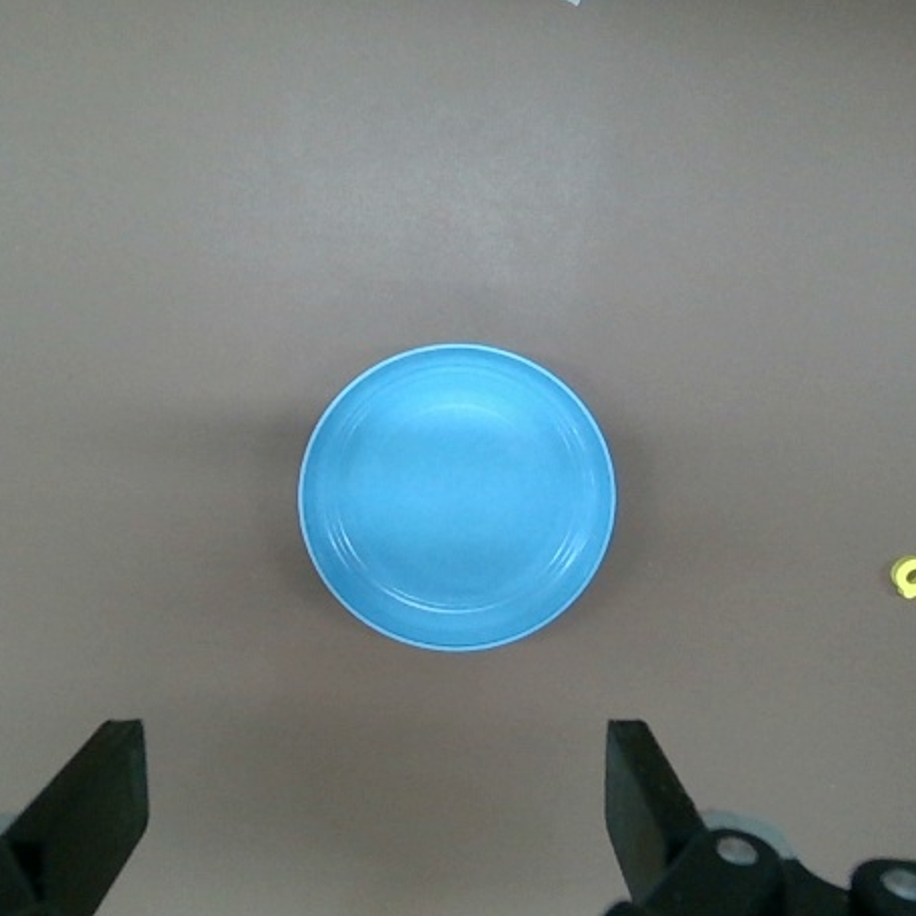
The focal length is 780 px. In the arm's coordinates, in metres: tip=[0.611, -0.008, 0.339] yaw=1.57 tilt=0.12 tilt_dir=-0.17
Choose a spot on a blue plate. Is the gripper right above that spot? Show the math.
Blue plate: pixel (458, 498)
Where the gripper would land: (421, 430)
Gap right in the picture ≈ 0.024 m
Gap up in the picture ≈ -0.045 m
Picture right, in the arm's axes = (cos(yaw), sin(yaw)) = (cos(1.57), sin(1.57)) = (0.001, 1.000)
Picture up, in the arm's axes = (-sin(yaw), cos(yaw)) = (-1.000, 0.001)
Move = gap right * picture right + gap up * picture up = 0.024 * (0.001, 1.000) + (-0.045) * (-1.000, 0.001) = (0.045, 0.024) m
Goal = tip + move = (0.611, -0.008) + (0.045, 0.024) = (0.656, 0.016) m
Distance to move = sqrt(0.045^2 + 0.024^2) = 0.051 m
Lined up (within 0.02 m)? 0.051 >= 0.02, so no
